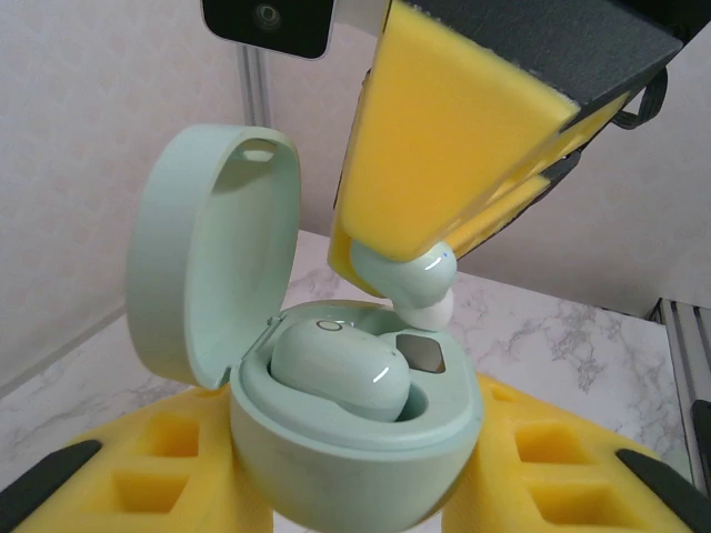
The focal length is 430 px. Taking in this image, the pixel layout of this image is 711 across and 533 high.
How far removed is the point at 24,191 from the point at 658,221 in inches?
32.25

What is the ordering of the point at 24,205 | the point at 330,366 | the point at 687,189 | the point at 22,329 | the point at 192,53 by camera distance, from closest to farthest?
the point at 330,366
the point at 24,205
the point at 22,329
the point at 687,189
the point at 192,53

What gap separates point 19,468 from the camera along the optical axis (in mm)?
422

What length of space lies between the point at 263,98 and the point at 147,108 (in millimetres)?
236

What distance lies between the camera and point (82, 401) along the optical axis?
48.8 centimetres

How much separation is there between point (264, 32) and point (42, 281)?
541 mm

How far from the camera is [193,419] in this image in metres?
0.066

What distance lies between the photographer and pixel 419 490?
5.4cm

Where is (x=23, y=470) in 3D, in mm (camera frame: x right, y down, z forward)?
(-323, 200, 420)

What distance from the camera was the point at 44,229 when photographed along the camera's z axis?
520 mm

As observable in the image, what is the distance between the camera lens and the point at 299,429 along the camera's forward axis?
0.175 feet

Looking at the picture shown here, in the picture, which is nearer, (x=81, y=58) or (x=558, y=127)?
(x=558, y=127)

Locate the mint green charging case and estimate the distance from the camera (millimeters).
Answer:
[356, 445], 51 millimeters

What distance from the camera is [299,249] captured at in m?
0.769

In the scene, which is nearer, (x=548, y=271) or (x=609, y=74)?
(x=609, y=74)

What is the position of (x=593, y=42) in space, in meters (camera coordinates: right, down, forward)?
(0.041, -0.038, 0.073)

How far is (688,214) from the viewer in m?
0.592

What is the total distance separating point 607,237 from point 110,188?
2.370 ft
